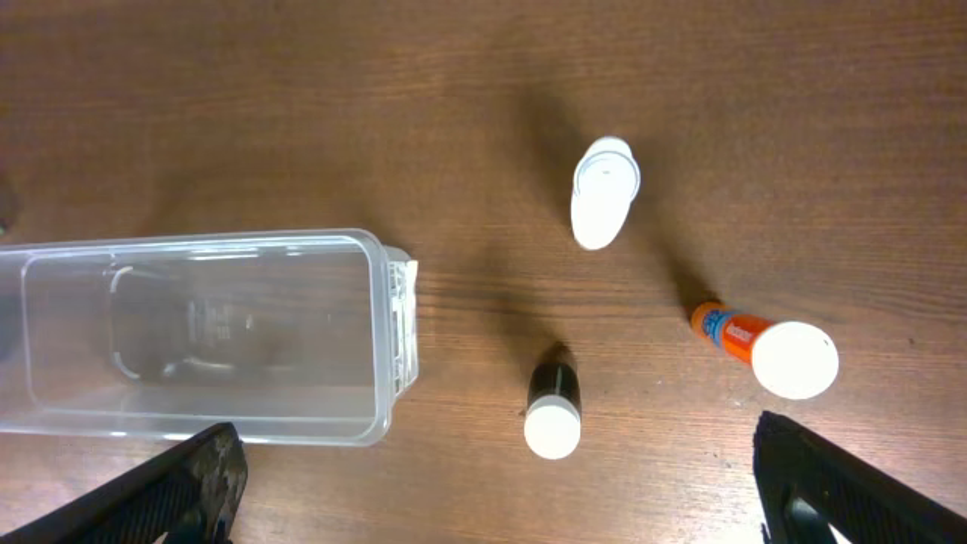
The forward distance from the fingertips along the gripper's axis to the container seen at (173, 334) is 29.6 cm.
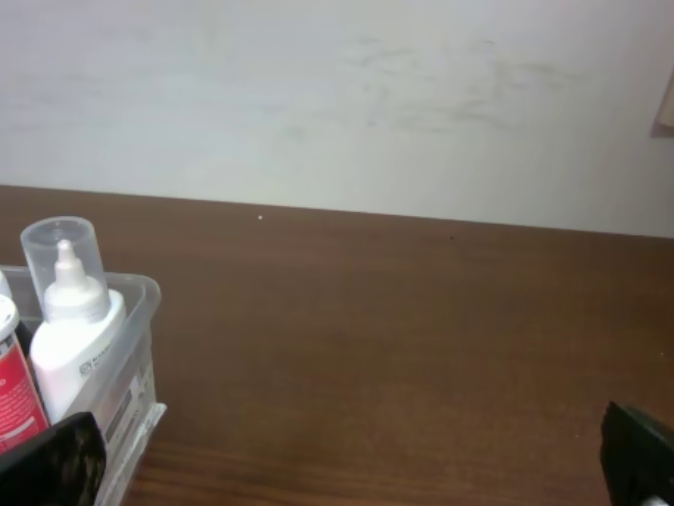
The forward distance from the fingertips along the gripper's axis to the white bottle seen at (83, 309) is 12.7 cm.
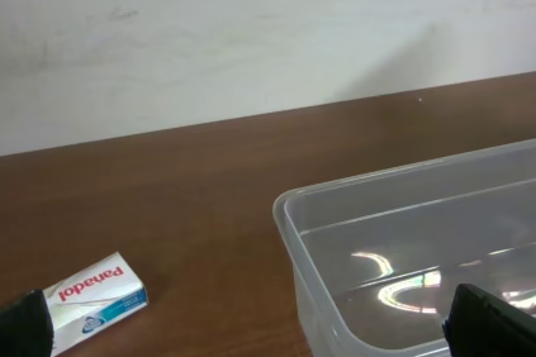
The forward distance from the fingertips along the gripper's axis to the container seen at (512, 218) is 19.9 cm.
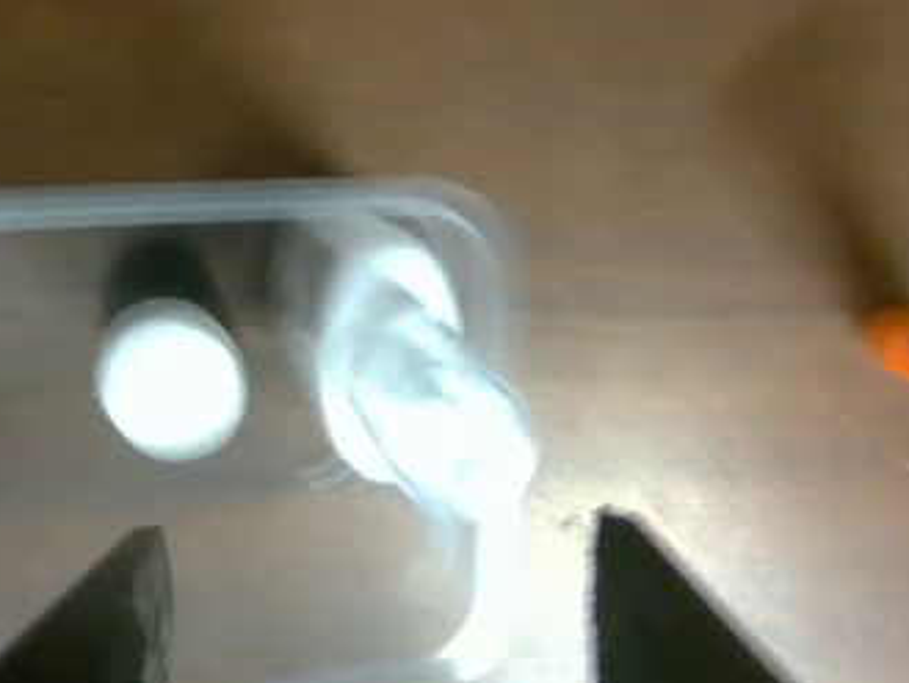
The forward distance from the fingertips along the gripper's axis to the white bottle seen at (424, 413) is 8.2 cm.
